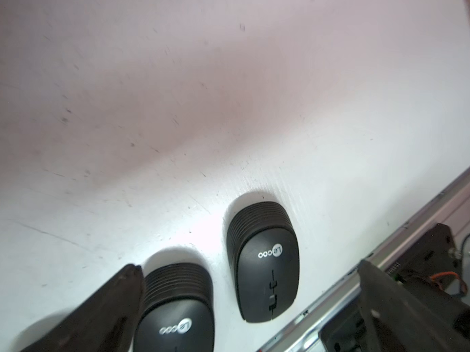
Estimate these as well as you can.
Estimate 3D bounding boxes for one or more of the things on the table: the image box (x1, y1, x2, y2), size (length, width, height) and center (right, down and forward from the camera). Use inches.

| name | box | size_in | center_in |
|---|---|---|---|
| black computer mouse | [227, 202, 300, 323] | [3.7, 2.3, 1.0] | [1.0, 2.6, 8.0] |

